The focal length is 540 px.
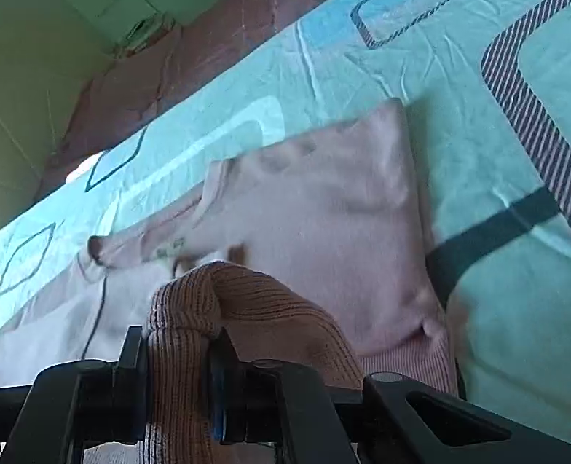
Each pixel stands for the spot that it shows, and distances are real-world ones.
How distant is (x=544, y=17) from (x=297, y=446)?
1.259 ft

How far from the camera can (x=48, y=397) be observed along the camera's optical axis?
79 millimetres

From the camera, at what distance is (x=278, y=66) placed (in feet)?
1.845

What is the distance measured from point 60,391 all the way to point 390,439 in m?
0.053

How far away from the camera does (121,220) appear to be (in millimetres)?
577

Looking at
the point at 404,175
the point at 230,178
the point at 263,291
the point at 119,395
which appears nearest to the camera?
the point at 119,395

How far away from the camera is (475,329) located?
0.254 m

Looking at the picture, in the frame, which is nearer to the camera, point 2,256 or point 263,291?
point 263,291

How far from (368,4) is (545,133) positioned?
11.70 inches

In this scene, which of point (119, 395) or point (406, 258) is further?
point (406, 258)

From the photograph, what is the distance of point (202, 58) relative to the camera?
1.687 m

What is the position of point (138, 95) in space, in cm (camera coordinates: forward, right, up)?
(177.6, -49.4, 46.8)

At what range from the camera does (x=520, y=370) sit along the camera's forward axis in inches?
8.87

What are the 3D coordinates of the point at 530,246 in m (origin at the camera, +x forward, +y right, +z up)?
(0.262, 0.128, -0.008)

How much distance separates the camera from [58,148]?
1.803m

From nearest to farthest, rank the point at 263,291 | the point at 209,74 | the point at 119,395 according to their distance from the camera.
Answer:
the point at 119,395 → the point at 263,291 → the point at 209,74

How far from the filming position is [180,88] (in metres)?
1.652

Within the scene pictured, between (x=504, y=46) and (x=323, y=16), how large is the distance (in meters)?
0.264

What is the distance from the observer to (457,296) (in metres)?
0.273

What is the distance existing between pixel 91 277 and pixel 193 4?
2285 millimetres

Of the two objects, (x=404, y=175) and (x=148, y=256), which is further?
(x=148, y=256)

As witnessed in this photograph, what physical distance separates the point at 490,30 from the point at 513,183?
157 mm

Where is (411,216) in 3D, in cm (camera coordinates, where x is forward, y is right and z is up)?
(31.5, 7.5, 0.8)
